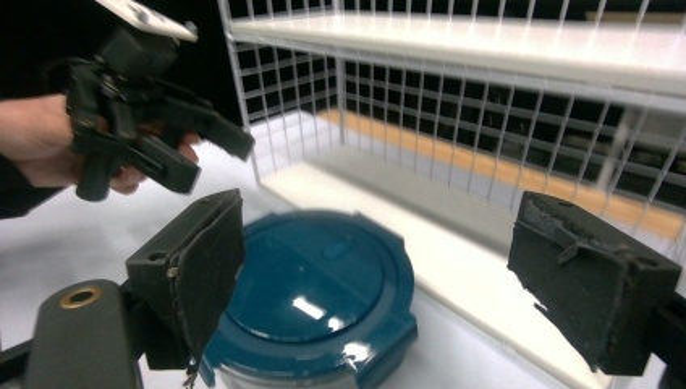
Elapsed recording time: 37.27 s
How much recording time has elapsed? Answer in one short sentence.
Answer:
The elapsed recording time is 37.27 s.
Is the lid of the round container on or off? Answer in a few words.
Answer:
It is on.
which is deeper the lid at [316, 284] or pixel [254, 352]
Answer:
the lid at [316, 284]
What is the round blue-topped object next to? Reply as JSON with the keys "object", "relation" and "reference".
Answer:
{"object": "round blue-topped container", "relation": "next to", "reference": "white wire-sided shelf"}
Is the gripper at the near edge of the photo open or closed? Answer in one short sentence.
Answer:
The gripper is open.
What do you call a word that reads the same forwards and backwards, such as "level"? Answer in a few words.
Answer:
A palindrome
